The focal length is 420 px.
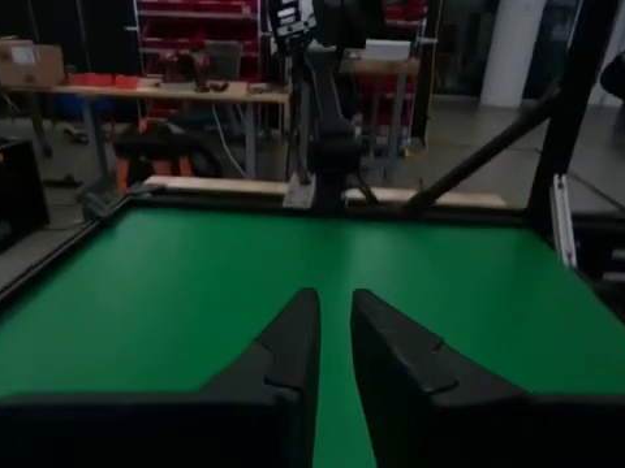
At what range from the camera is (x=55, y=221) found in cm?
278.3

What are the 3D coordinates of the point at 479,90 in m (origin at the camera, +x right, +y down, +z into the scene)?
(1.988, -1.709, 5.031)

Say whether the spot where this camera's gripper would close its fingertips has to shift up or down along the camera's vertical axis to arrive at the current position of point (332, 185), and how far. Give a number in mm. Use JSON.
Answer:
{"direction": "up", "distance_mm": 105}

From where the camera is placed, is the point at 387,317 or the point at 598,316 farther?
the point at 598,316

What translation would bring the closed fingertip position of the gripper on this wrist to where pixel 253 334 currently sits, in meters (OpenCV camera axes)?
(-0.075, 0.093, 0.359)

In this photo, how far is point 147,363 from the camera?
16.59 inches

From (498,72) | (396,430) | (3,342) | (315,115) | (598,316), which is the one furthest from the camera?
(498,72)

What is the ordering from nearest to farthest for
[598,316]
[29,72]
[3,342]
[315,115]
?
1. [3,342]
2. [598,316]
3. [315,115]
4. [29,72]

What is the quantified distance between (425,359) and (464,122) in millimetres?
5511

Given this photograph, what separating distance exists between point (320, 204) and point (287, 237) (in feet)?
0.338

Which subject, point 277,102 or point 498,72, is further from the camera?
point 498,72

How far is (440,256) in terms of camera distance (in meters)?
0.656

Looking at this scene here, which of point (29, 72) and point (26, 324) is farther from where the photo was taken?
point (29, 72)

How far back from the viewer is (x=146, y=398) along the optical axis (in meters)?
0.035

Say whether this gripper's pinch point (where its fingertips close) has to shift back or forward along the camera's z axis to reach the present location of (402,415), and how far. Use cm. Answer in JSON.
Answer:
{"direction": "back", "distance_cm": 4.0}

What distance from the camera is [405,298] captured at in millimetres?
549

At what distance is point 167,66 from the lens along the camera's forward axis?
313.8cm

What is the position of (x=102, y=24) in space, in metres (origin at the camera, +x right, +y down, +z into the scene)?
(-2.012, -2.010, 3.986)

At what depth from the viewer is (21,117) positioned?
163.49 inches

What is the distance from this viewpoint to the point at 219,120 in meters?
3.403

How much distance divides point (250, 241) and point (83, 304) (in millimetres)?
259

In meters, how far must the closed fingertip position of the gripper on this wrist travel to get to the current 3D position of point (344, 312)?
0.412

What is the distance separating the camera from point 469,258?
65.6 centimetres

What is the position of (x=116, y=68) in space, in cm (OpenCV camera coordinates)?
(-194.3, -164.4, 413.8)

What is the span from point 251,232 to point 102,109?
3.385 metres

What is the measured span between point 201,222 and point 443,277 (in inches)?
16.14

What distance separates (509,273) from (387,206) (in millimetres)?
266
